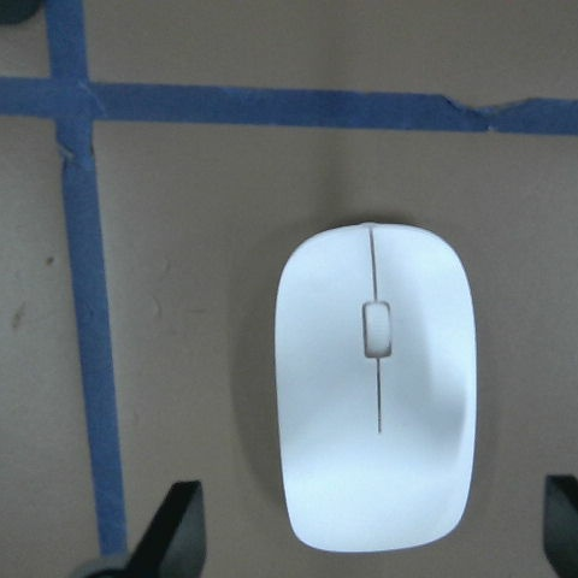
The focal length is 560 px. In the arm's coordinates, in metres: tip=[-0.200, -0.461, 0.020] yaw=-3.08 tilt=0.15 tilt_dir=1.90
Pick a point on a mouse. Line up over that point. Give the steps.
Mouse: pixel (376, 330)
Going straight down, the gripper lands at: (367, 475)
Gap right in the image ~ 0.003 m
Gap up in the image ~ 0.046 m
Image right, in the arm's axes = (cos(yaw), sin(yaw)) = (cos(-3.08), sin(-3.08)) = (-0.998, -0.062)
Image up, in the arm's axes = (-sin(yaw), cos(yaw)) = (0.062, -0.998)
Move = gap right * image right + gap up * image up = 0.003 * (-0.998, -0.062) + 0.046 * (0.062, -0.998) = (0.000, -0.046) m
Target = tip + move = (-0.200, -0.461) + (0.000, -0.046) = (-0.200, -0.507) m
Distance to move = sqrt(0.000**2 + (-0.046)**2) = 0.046 m
Lined up before the move (within 0.02 m)? 0.046 >= 0.02, so no
